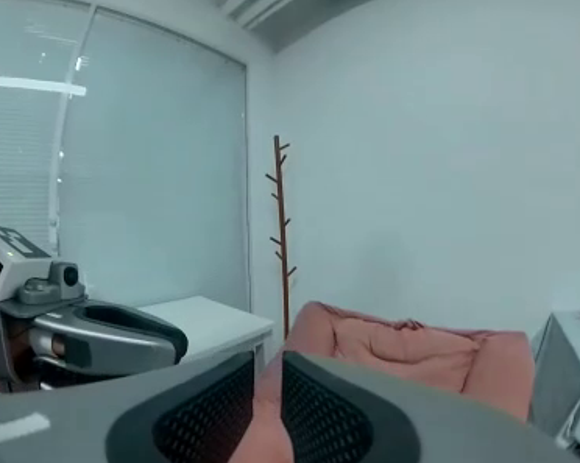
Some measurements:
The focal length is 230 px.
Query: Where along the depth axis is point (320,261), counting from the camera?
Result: Around 1.45 meters
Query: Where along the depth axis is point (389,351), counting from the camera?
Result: Around 0.53 meters
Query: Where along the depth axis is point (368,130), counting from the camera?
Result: Around 1.26 meters
